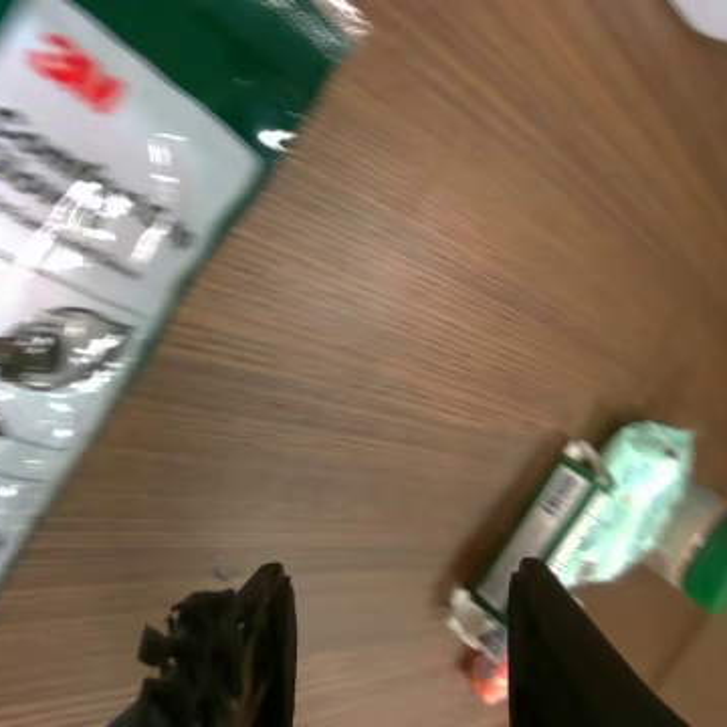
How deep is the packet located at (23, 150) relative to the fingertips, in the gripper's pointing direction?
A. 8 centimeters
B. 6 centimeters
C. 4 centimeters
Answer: B
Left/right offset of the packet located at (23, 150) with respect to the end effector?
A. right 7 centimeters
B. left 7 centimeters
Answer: B
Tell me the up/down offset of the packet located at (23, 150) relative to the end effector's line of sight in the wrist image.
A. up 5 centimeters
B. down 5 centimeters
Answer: A
